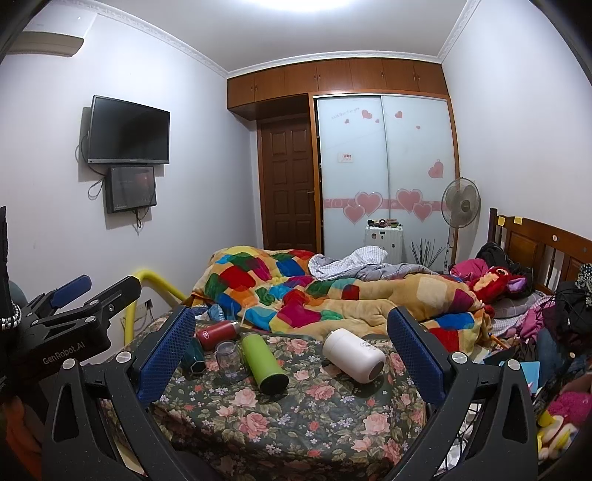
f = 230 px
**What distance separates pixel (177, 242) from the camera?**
177.3 cm

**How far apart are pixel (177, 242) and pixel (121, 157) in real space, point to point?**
88.3 cm

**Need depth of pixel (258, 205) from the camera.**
326.0 cm

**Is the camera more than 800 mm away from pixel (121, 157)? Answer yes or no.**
yes

